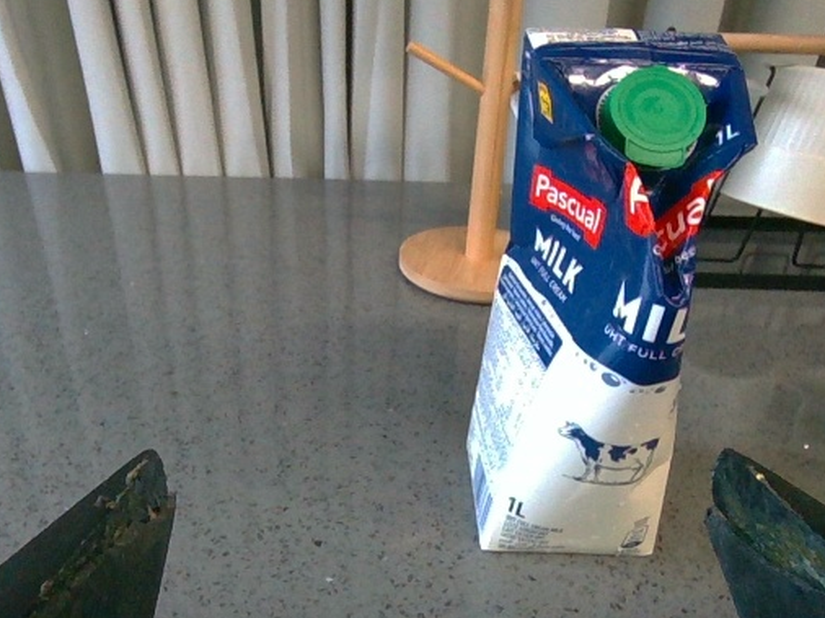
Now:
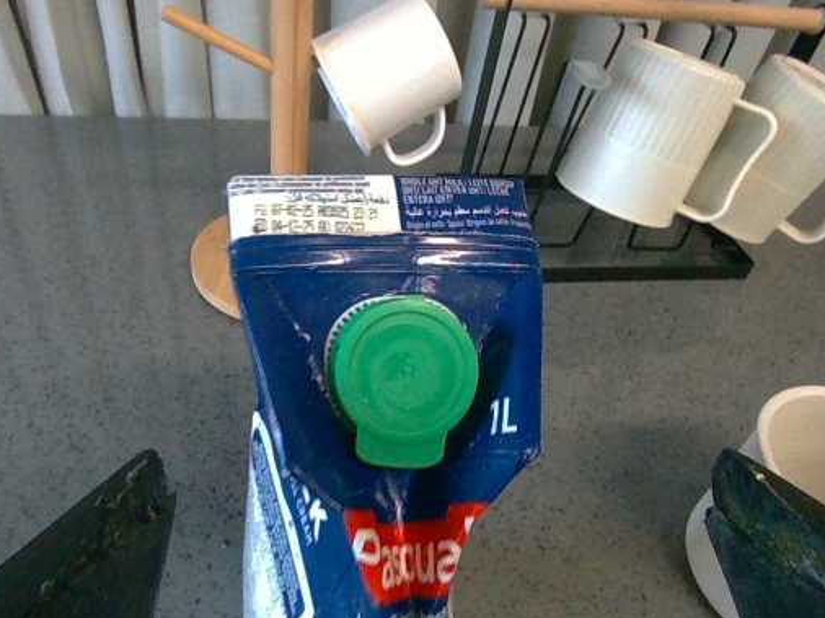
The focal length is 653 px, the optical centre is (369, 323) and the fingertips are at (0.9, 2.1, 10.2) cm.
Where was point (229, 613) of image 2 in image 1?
[453, 470]
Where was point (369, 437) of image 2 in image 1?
[634, 146]
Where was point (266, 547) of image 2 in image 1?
[518, 336]
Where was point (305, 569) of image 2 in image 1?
[561, 318]
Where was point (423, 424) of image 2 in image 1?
[670, 140]
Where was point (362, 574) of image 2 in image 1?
[636, 218]
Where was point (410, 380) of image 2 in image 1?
[660, 113]
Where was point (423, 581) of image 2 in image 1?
[674, 238]
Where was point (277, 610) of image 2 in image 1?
[532, 369]
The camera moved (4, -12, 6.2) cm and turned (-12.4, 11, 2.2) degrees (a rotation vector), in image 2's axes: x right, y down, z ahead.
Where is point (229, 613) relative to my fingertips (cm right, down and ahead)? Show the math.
Same point in image 1: (453, 470)
Lens distortion: small
With the camera's turn undone = (453, 470) rotated by (12.4, -11, -2.2) degrees = (329, 325)
Shift in y = 325 − 613 = -288 px
Pixels from centre = 325 − 323 = 2 px
Depth = (focal length × move down − pixels from centre × move ahead) / shift = (653 × (-12) − 2 × 6.2) / (-288) = (-7836 − 12.4) / (-288) = -7848.4 / (-288) = 27.3 cm
Right of the camera ≈ -5.9 cm
Down from the camera ≈ 12.3 cm
From the fingertips = (right, down, depth) − fingertips = (-5.9, 12.3, 27.3) − (0.9, 2.1, 10.2) = (-6.8, 10.2, 17.1) cm
Is that point where the fingertips would close? no
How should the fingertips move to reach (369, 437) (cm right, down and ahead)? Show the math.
Same point in image 1: (634, 146)
Lens distortion: small
With the camera's turn undone = (634, 146) rotated by (12.4, -11, -2.2) degrees = (503, -11)
Shift in y = -11 − 437 = -448 px
Pixels from centre = -11 − 323 = -334 px
Depth = (focal length × move down − pixels from centre × move ahead) / shift = (653 × (-12) − (-334) × 6.2) / (-448) = (-7836 − (-2070.8)) / (-448) = -5765.2 / (-448) = 12.9 cm
Right of the camera = (x − centre x) × depth / focal length = (369 − 369) × 12.9 / 653 = 0.0 cm
Down from the camera = (y − centre y) × depth / focal length = (437 − 323) × 12.9 / 653 = 2.3 cm
From the fingertips = (right, down, depth) − fingertips = (0.0, 2.3, 12.9) − (0.9, 2.1, 10.2) = (-0.9, 0.2, 2.7) cm
Is that point where the fingertips would close? no
